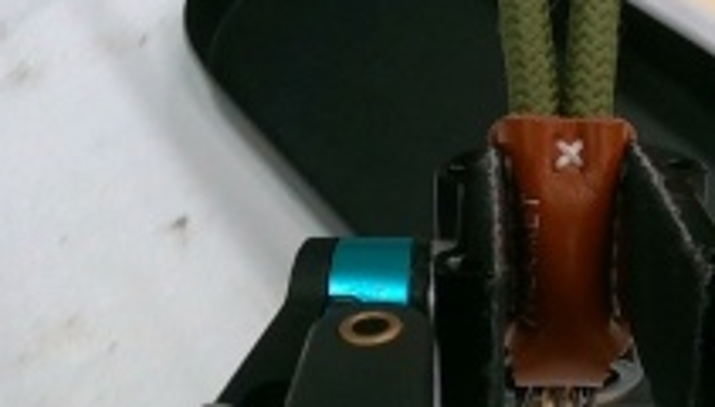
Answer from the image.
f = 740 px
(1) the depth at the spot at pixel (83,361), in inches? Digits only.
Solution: 10.5
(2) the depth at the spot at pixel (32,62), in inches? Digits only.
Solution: 14.4
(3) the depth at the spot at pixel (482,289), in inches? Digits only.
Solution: 3.0
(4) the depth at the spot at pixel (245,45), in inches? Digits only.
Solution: 13.7
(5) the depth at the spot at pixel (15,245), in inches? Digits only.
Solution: 11.9
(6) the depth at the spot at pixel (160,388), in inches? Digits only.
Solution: 10.1
